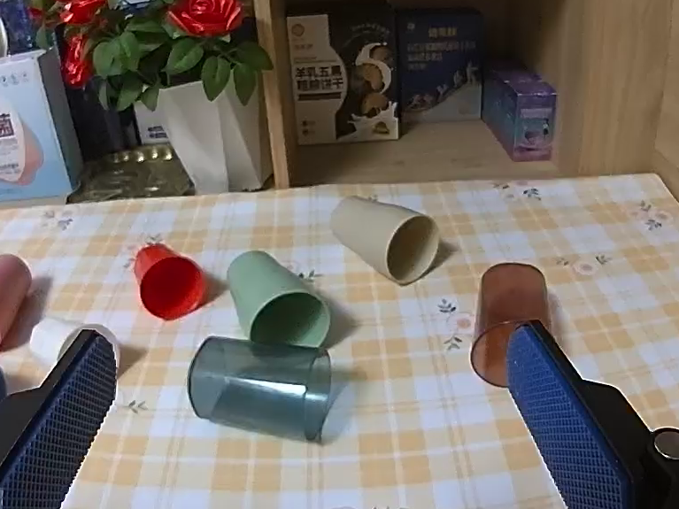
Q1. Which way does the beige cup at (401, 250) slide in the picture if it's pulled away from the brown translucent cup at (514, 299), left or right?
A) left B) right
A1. A

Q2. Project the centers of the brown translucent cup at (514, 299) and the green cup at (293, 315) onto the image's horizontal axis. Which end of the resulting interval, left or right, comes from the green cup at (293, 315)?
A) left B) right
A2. A

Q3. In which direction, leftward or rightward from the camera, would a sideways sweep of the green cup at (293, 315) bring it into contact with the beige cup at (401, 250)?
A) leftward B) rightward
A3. B

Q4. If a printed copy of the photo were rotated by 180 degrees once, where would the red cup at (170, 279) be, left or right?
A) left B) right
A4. B

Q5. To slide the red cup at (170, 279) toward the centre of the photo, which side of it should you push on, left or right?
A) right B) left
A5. B

